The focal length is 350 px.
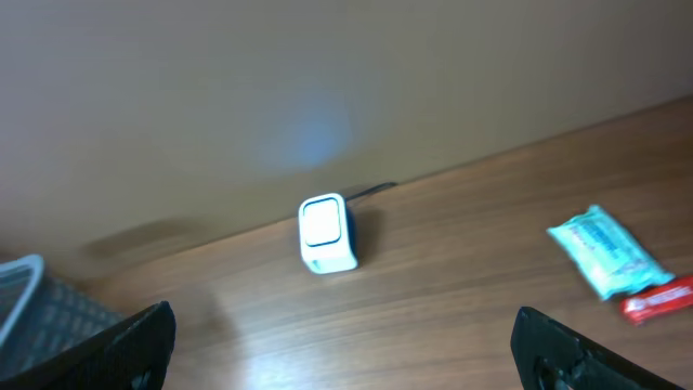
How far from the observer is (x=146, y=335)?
0.082 m

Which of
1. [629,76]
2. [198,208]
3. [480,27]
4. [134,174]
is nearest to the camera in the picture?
[480,27]

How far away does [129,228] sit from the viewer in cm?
76.8

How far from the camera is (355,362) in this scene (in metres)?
0.536

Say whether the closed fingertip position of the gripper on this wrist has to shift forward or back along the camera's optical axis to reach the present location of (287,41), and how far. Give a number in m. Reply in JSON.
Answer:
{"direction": "forward", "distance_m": 0.363}

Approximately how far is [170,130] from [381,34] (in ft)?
1.188

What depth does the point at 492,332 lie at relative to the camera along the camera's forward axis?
0.484m

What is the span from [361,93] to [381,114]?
53 mm

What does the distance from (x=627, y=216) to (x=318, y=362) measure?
50.9 cm

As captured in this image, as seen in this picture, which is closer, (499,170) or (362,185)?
(499,170)

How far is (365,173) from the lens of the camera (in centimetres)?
67.4

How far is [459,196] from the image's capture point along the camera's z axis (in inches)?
24.71

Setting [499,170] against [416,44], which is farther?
[499,170]

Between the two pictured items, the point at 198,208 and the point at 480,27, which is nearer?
the point at 480,27

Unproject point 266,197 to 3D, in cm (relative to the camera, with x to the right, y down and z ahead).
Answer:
(-15.5, 0.8, 71.4)

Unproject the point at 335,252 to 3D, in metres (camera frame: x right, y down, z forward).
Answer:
(-0.014, 0.100, 0.597)

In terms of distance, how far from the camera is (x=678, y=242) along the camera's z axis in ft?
1.495

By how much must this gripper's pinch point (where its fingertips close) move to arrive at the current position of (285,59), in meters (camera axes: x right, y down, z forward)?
(-0.079, -0.218, 0.383)

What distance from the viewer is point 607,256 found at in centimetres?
45.5

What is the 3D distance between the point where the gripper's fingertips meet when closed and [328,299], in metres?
0.544

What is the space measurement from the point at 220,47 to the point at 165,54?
7.6 centimetres

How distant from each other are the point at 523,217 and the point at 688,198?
20.5 centimetres

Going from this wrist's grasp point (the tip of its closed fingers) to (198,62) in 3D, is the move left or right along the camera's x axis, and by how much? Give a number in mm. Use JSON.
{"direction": "left", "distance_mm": 196}

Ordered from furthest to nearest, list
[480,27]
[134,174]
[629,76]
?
[134,174]
[629,76]
[480,27]

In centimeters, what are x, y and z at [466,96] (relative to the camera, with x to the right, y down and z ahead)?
(19.0, -15.0, 54.2)

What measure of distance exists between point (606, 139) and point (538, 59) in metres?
0.205

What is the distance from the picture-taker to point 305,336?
595mm
